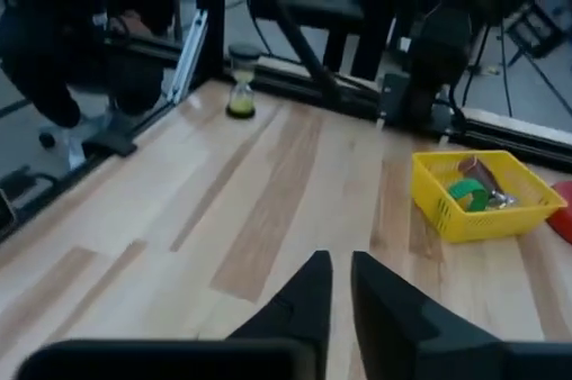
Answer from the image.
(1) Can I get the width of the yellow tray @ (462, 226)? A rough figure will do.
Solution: about 17 centimetres
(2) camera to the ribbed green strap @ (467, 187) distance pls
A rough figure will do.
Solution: about 40 centimetres
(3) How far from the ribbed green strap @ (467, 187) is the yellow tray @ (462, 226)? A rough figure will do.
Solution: about 4 centimetres
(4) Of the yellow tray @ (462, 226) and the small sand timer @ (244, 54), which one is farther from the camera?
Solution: the small sand timer
